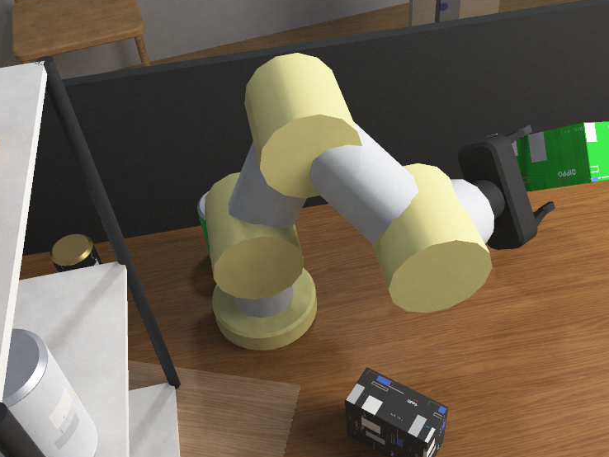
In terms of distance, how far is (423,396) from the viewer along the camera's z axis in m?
0.716

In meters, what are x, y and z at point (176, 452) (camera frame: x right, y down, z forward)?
(-0.147, 0.256, 0.767)

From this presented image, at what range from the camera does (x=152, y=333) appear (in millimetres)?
750

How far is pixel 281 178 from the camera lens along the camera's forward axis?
680 millimetres

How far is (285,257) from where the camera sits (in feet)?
2.507

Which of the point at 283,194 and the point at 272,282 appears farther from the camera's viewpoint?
the point at 272,282

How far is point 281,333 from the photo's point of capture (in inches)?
33.28

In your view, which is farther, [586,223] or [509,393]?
[586,223]

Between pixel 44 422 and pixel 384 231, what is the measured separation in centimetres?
35.5

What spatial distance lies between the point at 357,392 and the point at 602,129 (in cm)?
41.2

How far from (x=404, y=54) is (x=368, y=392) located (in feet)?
1.826

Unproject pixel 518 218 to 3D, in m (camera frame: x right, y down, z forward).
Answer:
(0.240, -0.012, 0.746)

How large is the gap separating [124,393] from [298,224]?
50.2cm

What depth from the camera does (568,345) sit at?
2.747 feet

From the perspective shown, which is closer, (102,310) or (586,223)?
(102,310)

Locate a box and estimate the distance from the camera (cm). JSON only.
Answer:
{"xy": [574, 155], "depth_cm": 76.1}

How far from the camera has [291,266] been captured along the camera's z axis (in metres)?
0.777

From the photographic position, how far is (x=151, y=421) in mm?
798
